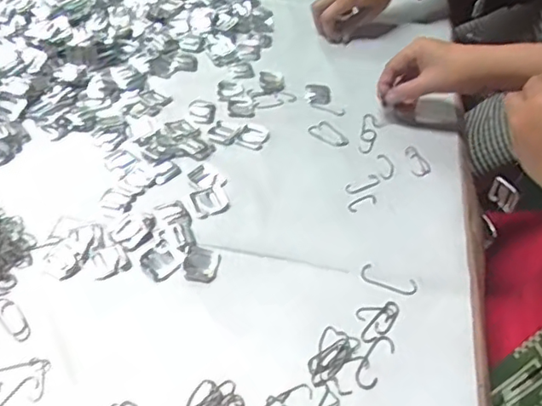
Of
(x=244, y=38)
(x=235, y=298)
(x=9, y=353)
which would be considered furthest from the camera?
(x=244, y=38)

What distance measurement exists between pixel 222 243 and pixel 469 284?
0.765 feet

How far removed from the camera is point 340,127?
688mm

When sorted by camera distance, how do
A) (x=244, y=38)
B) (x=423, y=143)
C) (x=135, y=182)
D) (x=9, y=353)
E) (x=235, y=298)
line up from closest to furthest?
(x=9, y=353) → (x=235, y=298) → (x=135, y=182) → (x=423, y=143) → (x=244, y=38)

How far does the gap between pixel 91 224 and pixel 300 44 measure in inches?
16.16

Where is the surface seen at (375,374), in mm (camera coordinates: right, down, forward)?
(83, 137, 464)

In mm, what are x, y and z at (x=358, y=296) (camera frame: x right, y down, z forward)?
(78, 83, 518)

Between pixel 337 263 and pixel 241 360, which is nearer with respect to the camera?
pixel 241 360

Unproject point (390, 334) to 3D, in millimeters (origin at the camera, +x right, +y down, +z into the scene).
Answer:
(101, 112, 492)

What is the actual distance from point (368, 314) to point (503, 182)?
0.697ft

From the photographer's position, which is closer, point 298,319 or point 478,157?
point 298,319

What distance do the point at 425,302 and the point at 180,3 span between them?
22.11 inches

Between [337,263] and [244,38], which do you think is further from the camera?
[244,38]

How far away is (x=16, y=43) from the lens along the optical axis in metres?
0.706

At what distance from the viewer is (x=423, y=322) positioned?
0.502 m

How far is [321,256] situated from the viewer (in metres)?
0.555

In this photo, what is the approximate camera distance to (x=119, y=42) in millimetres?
770

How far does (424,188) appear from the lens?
2.011ft

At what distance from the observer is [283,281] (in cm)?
53.1

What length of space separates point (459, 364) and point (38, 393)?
1.086ft

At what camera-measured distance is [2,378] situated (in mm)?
449

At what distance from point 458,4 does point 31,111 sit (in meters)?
0.815

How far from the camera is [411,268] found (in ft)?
1.774
